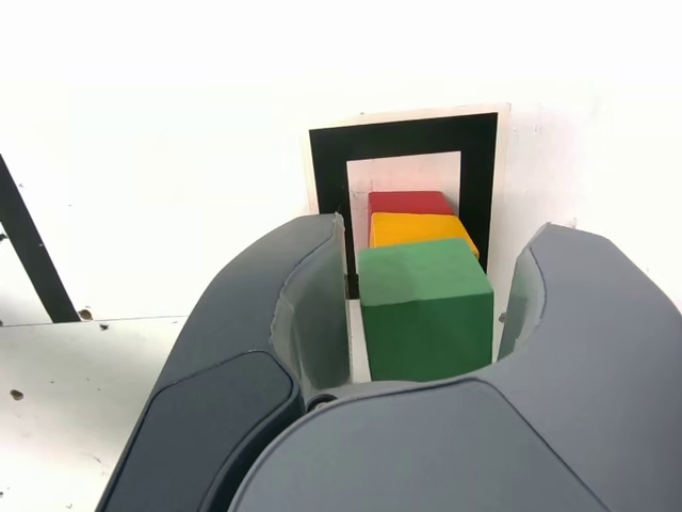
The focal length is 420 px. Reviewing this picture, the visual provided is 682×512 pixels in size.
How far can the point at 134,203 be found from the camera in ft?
0.780

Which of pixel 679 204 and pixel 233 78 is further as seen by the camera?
pixel 679 204

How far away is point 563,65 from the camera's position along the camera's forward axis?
200 millimetres

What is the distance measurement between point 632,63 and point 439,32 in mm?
95

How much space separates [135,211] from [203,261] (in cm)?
4.8

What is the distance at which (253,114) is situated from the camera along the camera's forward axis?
0.704ft

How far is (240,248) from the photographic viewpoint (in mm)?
250

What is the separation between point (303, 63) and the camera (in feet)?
0.666

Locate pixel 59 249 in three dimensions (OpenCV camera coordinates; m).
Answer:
(-0.171, -0.005, 0.252)

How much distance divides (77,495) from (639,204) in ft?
1.587

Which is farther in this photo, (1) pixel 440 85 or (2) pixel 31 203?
(2) pixel 31 203

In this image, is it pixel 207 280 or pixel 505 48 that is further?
pixel 207 280

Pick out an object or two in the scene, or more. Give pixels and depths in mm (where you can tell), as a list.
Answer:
- straight black bar (31,256): 255 mm
- red cube (409,201): 217 mm
- green cube (425,310)
- yellow cube (418,230): 180 mm

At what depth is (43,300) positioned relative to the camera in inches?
10.63

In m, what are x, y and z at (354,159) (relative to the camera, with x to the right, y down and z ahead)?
(0.009, -0.052, 0.224)

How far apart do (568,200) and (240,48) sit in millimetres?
192

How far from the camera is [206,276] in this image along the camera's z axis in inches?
10.21

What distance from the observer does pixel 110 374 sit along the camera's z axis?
29.8cm
